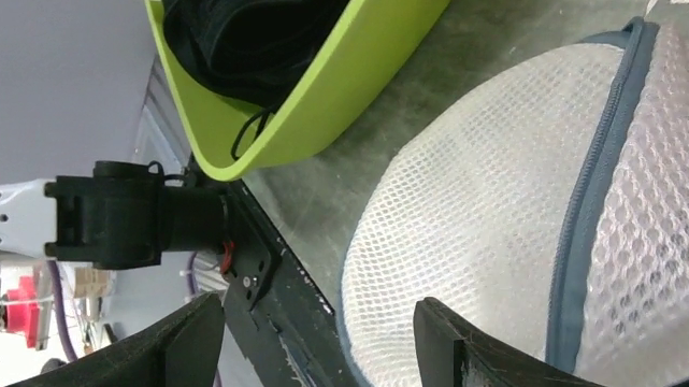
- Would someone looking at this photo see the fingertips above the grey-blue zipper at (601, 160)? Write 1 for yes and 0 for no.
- 0.
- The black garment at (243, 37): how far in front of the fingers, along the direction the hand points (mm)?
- Still 182 millimetres.
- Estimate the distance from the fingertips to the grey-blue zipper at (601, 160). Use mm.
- The grey-blue zipper at (601, 160) is 93 millimetres away.
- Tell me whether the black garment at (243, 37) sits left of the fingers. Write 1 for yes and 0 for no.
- 1
